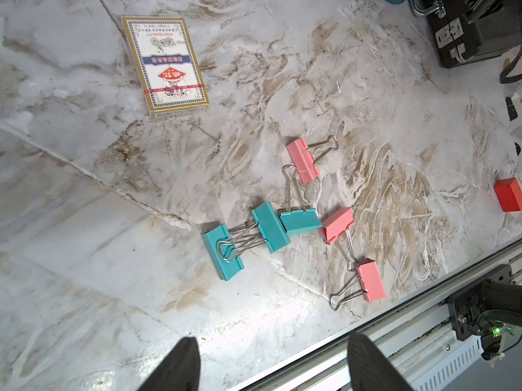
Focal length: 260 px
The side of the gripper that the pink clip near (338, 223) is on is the right.
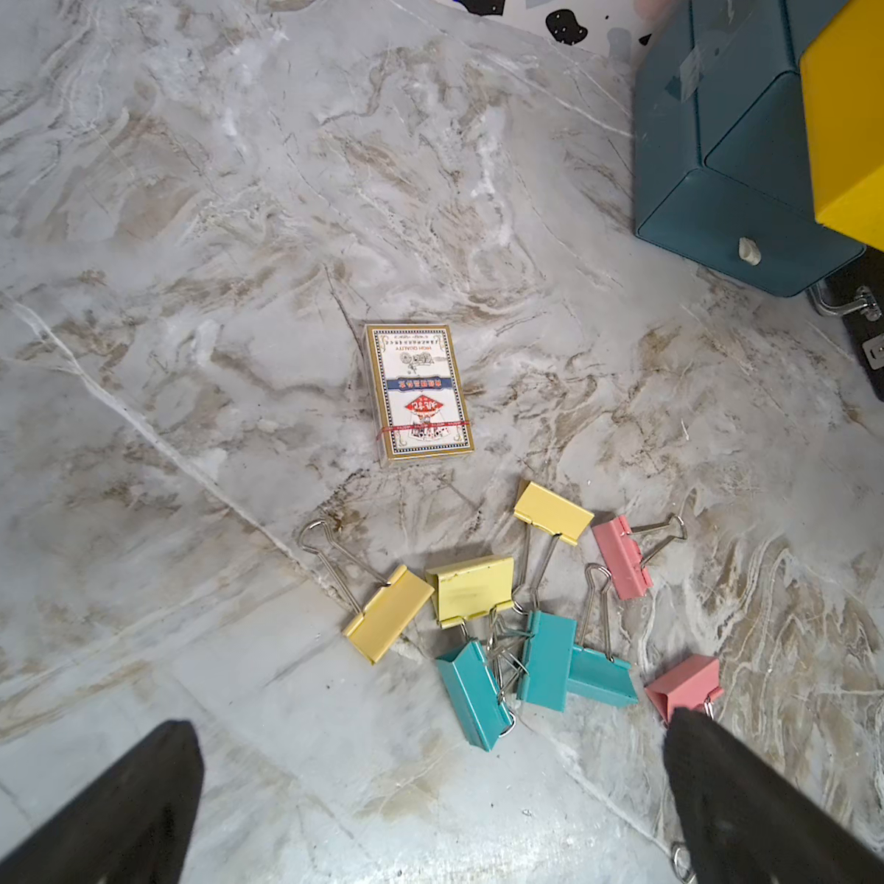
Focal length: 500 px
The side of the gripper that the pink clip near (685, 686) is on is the right.
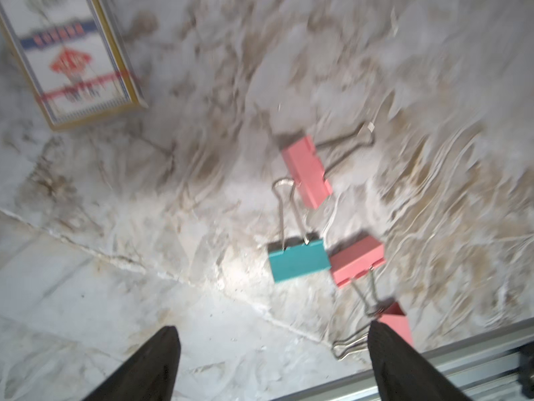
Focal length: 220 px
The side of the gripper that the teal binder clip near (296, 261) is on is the right.
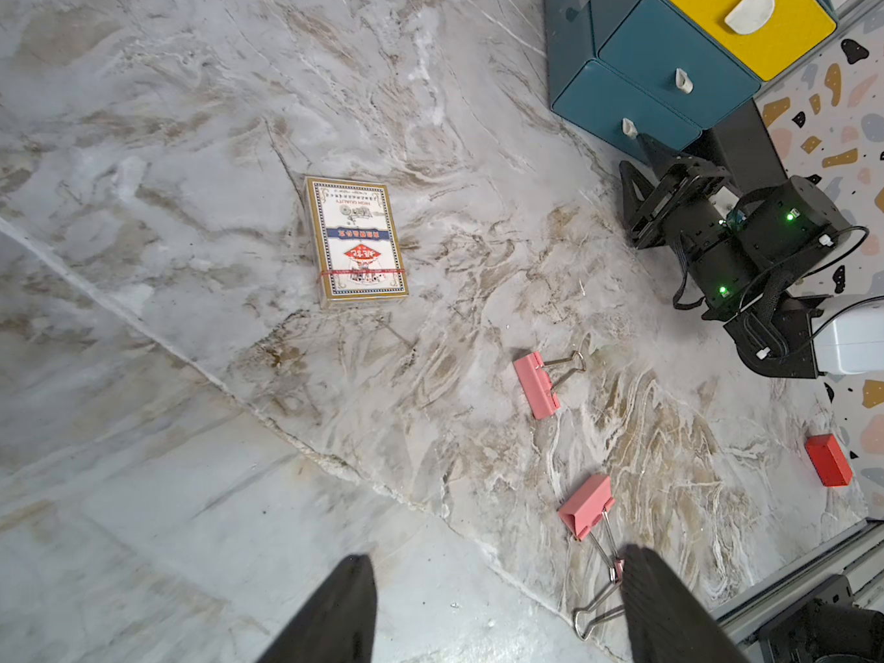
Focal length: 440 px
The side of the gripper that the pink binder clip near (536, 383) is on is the right.
